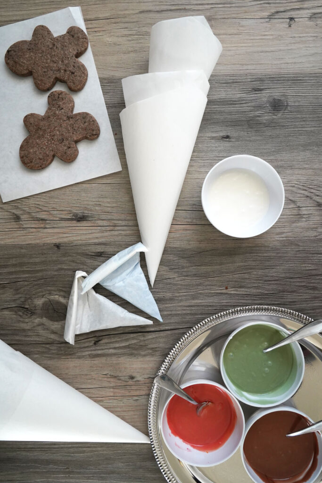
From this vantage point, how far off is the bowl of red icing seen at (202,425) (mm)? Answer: 554mm
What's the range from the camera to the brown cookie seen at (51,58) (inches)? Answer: 22.7in
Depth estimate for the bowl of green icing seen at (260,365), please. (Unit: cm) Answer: 55.4cm
